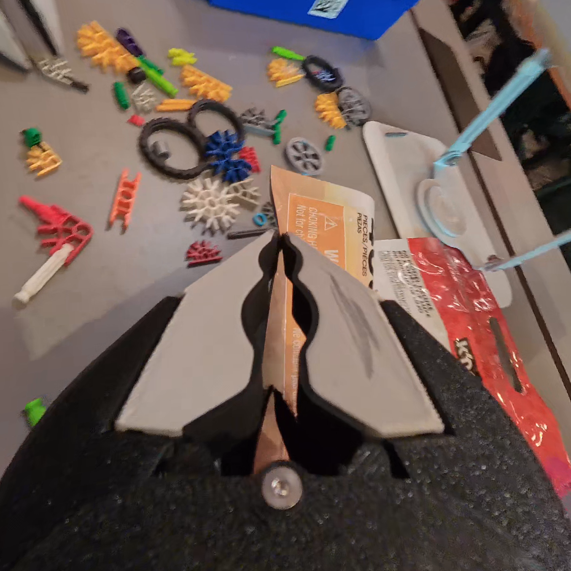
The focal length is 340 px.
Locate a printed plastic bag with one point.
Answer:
(317, 216)

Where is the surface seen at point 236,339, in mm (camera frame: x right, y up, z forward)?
(-12, -13, 83)

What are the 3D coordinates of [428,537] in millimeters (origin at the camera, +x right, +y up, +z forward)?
(19, -34, 48)

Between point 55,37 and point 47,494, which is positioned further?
point 55,37

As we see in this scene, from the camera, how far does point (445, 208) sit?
36.9 cm

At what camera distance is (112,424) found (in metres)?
0.07

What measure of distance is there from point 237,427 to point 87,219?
0.536 feet

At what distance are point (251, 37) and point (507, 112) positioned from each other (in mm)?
1875

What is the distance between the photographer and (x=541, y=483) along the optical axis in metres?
0.06

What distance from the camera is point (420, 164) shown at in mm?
389

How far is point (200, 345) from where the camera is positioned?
81 millimetres

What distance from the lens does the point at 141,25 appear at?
0.25 m

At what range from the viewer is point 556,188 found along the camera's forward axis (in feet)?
4.00

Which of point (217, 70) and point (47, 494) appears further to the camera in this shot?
point (217, 70)

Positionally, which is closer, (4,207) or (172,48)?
(4,207)

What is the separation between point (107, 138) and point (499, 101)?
0.34 m

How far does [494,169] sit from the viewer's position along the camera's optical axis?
51.1 cm

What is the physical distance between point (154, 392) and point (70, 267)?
135 millimetres

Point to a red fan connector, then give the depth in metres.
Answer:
[203, 253], 0.210 metres
